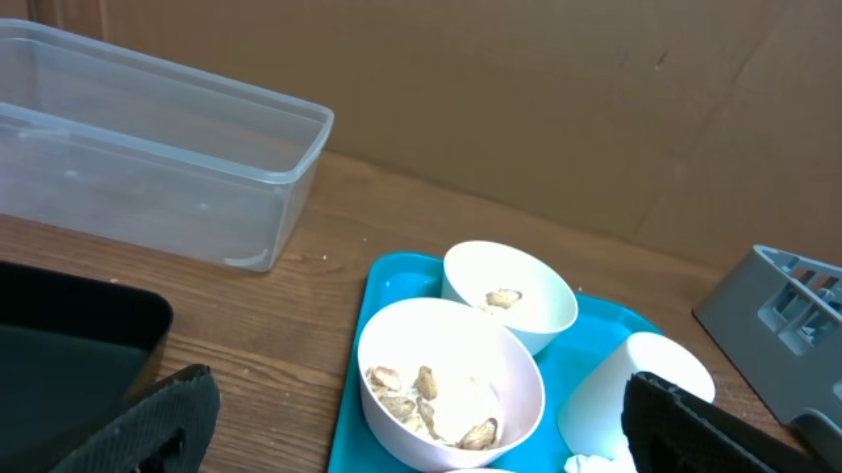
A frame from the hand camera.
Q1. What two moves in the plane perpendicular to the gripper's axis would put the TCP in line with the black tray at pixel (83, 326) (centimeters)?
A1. It's 20.4 centimetres left and 8.8 centimetres down in the gripper's frame.

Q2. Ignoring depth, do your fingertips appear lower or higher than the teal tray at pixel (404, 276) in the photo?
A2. The fingertips are lower in the photo.

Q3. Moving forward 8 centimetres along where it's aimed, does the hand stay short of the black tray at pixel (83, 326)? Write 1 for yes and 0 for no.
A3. 1

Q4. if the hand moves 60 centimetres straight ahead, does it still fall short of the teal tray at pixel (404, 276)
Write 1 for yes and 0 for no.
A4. 0

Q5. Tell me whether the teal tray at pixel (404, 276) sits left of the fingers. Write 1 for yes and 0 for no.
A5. 1

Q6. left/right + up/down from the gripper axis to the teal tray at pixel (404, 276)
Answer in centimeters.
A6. The sideways and vertical offset from the gripper's axis to the teal tray at pixel (404, 276) is 1.7 centimetres left and 13.9 centimetres down.

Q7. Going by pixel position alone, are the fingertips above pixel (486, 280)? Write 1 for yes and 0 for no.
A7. 0.

